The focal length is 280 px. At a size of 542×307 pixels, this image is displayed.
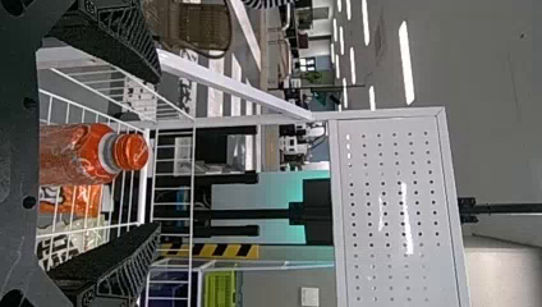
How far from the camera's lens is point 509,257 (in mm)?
1799

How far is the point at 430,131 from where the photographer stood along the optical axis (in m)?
0.449

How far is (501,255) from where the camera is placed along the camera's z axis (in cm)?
180.8

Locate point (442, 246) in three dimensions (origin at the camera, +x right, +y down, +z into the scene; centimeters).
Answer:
(26.2, 14.3, 41.9)

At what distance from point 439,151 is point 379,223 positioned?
151 millimetres

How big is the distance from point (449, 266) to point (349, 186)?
187mm

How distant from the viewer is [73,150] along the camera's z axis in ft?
0.855

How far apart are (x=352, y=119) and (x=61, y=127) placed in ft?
1.319

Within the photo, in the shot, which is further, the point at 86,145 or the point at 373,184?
the point at 373,184

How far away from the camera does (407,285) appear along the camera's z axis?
0.417 m

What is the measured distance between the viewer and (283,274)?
196.7cm

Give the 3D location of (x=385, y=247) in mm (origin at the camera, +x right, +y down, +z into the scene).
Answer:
(178, 148, 429)

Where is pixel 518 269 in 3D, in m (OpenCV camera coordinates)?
(1.603, 0.758, 1.781)

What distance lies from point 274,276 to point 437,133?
1801 millimetres

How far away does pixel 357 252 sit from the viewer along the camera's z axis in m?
0.433

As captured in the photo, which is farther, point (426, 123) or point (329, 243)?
point (329, 243)

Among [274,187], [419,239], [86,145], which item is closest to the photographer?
[86,145]

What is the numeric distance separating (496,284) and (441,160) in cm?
198.2

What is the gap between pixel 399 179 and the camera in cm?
44.2

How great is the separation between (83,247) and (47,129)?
12.48 inches

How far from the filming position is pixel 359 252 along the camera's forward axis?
433 mm

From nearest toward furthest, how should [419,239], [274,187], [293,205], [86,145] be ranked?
[86,145] → [419,239] → [293,205] → [274,187]
